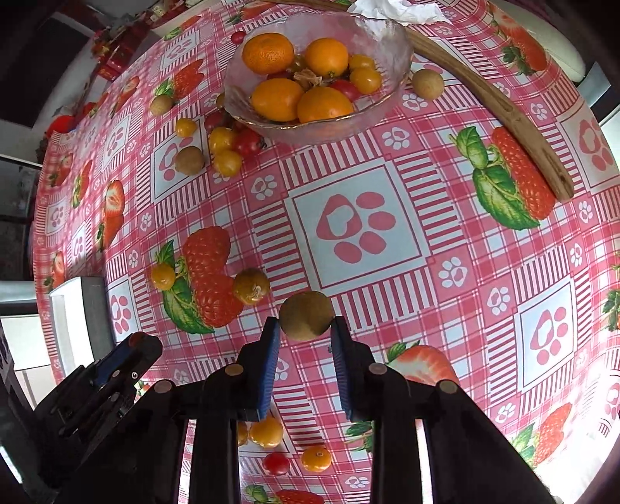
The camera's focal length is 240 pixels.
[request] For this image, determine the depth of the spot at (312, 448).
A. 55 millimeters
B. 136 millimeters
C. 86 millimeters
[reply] B
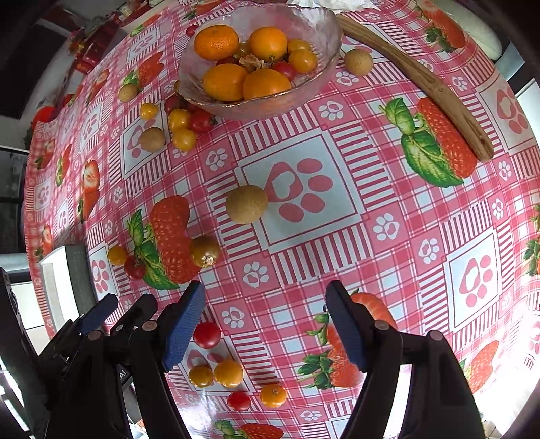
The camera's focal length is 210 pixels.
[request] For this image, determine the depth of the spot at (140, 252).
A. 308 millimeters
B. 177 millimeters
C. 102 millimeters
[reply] B
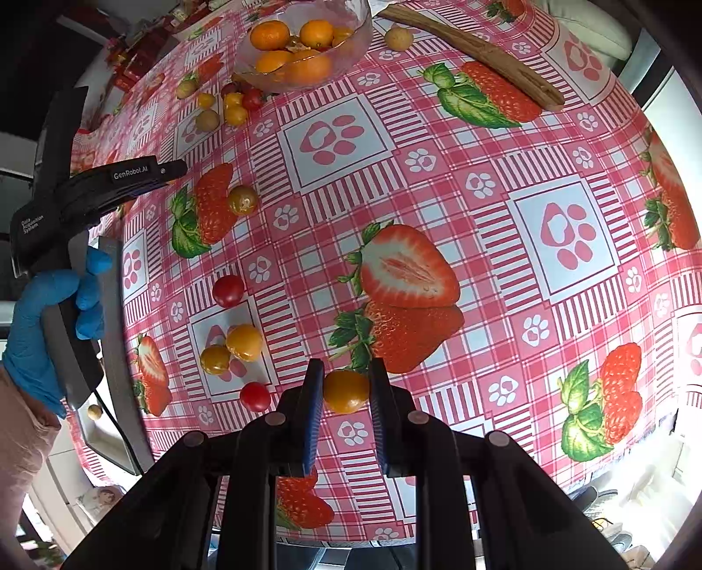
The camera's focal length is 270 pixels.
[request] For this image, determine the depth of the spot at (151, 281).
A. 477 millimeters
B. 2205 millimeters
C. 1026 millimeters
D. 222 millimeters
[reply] D
